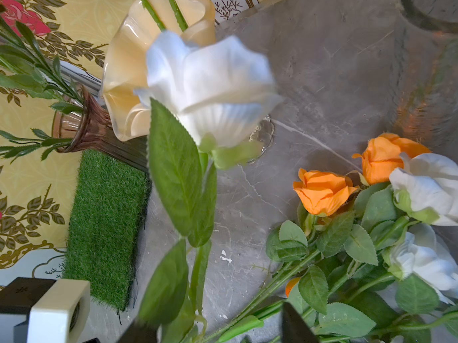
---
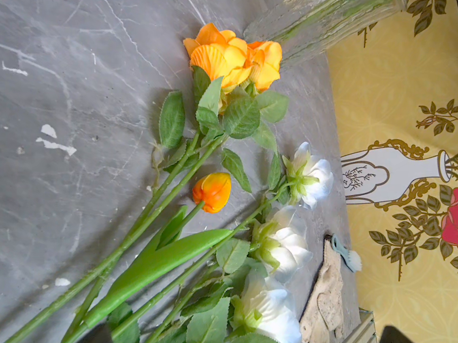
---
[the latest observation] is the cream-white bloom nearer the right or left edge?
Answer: Right.
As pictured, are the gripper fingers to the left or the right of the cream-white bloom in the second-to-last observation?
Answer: Left.
